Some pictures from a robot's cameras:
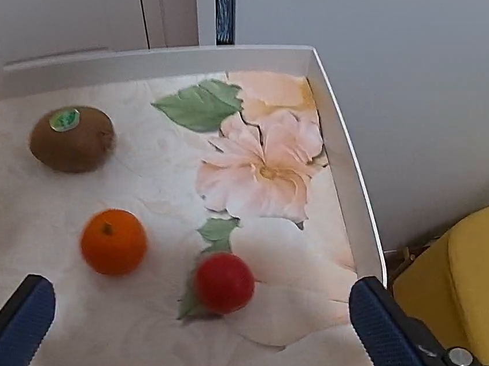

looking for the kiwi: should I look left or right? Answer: left
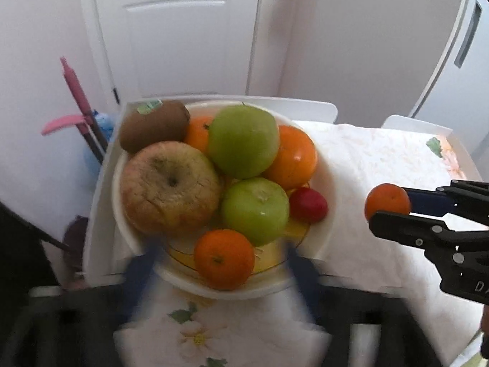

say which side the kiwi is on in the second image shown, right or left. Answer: left
